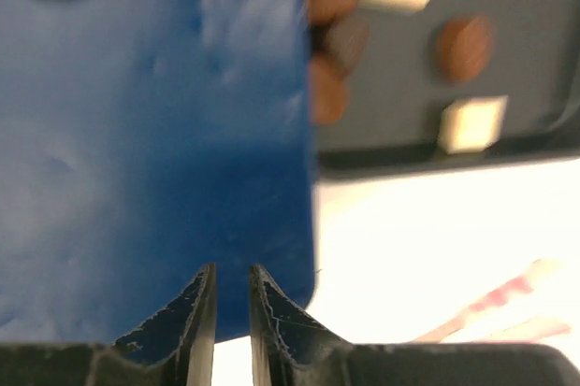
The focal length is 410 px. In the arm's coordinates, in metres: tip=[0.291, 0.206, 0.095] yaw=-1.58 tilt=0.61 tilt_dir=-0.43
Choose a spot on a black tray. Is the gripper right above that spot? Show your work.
Black tray: pixel (560, 64)
Spot straight below the gripper: (220, 253)
Gap right in the image ≈ 0.237 m
Gap up in the image ≈ 0.078 m
Image right, in the arm's axes = (cos(yaw), sin(yaw)) = (cos(-1.58), sin(-1.58)) = (-0.009, -1.000)
Image up, in the arm's axes = (-sin(yaw), cos(yaw)) = (1.000, -0.009)
Move = gap right × image right + gap up × image up = 0.237 × (-0.009, -1.000) + 0.078 × (1.000, -0.009) = (0.076, -0.238) m
New position = tip + move = (0.291, 0.206) + (0.076, -0.238) = (0.367, -0.032) m
Distance to move = √(0.076² + (-0.238)²) = 0.250 m
Lined up (within 0.02 m)? 0.250 ≥ 0.02, so no
